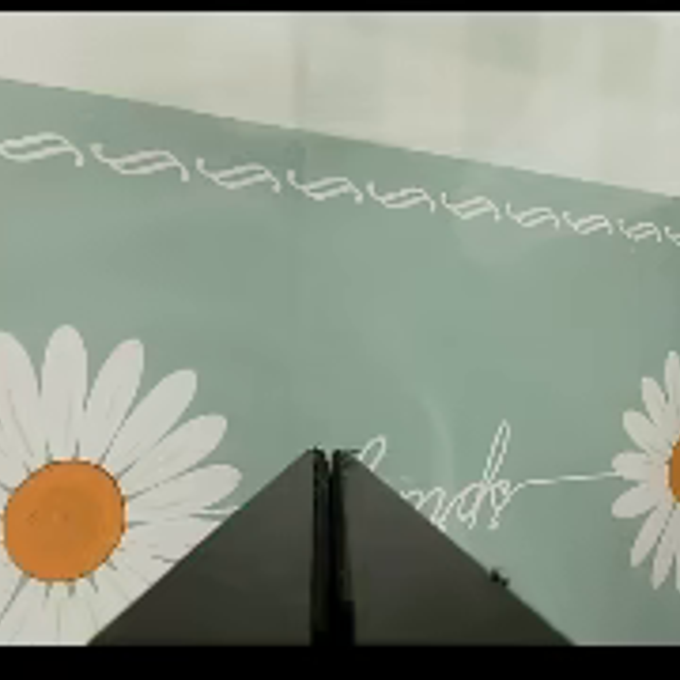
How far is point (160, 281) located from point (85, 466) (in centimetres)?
6.3

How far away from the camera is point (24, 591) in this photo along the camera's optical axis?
0.887 feet

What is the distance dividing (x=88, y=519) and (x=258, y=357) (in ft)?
0.253

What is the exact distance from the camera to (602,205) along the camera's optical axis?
1.321 ft

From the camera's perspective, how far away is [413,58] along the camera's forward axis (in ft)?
1.122

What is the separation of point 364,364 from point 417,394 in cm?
2.8

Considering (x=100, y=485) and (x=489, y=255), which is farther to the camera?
(x=489, y=255)

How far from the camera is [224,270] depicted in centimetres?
30.3

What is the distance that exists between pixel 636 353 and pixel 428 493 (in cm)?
13.2

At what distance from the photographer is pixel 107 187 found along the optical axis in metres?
0.280

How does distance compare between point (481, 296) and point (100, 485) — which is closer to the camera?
point (100, 485)

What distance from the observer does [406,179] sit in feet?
1.127

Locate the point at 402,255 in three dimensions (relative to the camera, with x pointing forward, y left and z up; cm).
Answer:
(34.4, -2.4, 3.2)

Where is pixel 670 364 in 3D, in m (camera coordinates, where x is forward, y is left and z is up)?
(0.432, -0.157, -0.012)

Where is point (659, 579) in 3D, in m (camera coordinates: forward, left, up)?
(0.435, -0.153, -0.115)

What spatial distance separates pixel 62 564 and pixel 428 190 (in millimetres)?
188

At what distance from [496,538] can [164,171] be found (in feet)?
0.658

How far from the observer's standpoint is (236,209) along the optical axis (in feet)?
1.000

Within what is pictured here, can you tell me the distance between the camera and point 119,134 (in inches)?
11.09

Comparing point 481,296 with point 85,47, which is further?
point 481,296

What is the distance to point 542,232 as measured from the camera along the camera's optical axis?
38.3 centimetres
